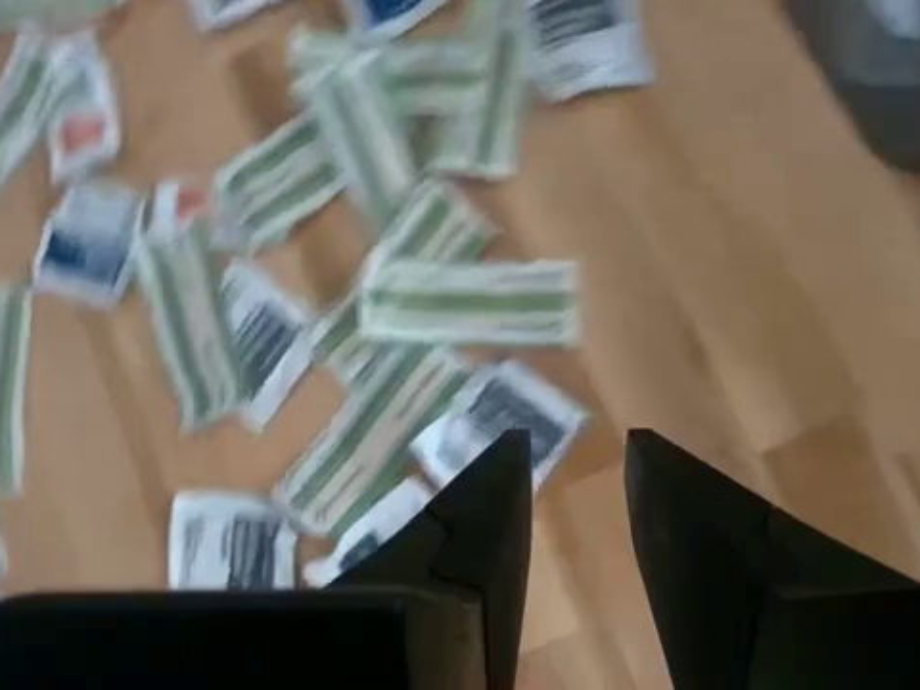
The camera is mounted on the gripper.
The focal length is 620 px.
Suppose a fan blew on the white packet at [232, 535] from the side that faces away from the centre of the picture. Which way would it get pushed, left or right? right
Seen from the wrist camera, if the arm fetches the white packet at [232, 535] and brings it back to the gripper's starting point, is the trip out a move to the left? yes
